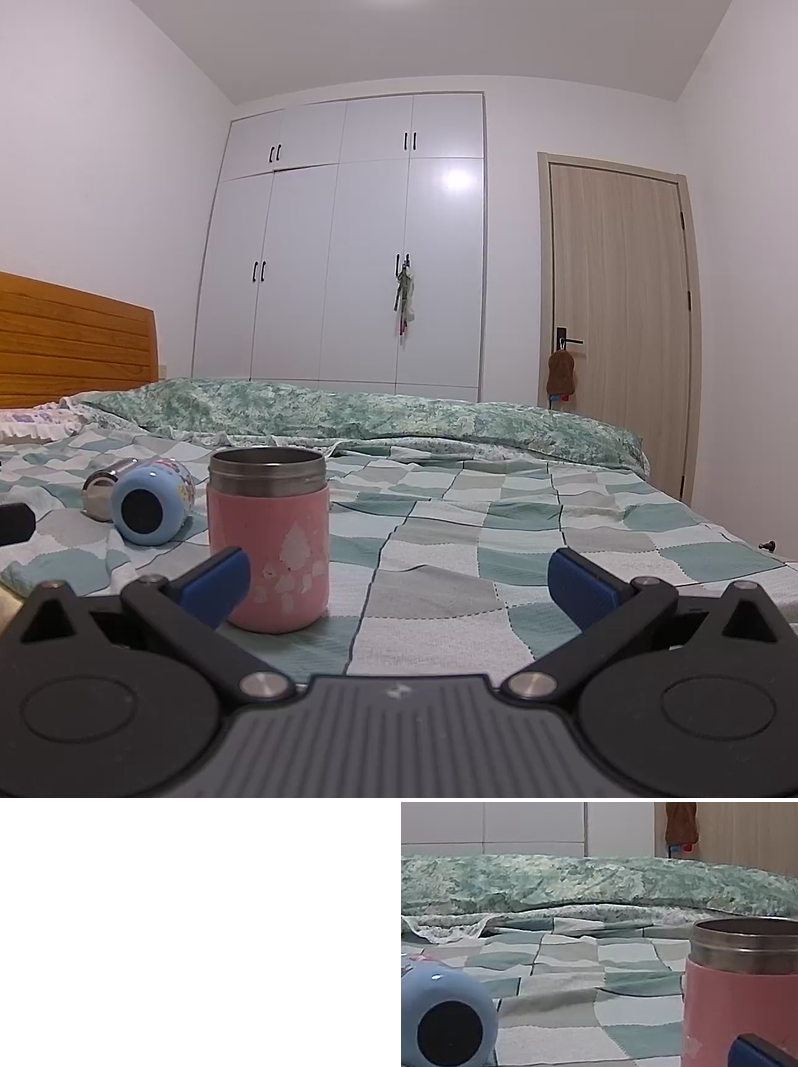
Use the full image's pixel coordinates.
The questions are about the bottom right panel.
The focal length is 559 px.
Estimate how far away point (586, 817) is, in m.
2.379
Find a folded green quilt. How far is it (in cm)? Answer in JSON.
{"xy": [466, 881], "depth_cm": 123.8}
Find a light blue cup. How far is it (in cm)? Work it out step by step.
Pixel: (435, 1021)
Opposite edges: (409, 1066), (451, 967)
Span in the image = √((451 − 409)² + (1066 − 967)²) = 108 px
Physical span ≈ 7.4 cm
Distance from the camera = focal length × physical span / span in the image = 559 × 7.4 / 108 = 38.3 cm
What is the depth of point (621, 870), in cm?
123.6
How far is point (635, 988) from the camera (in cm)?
63.0
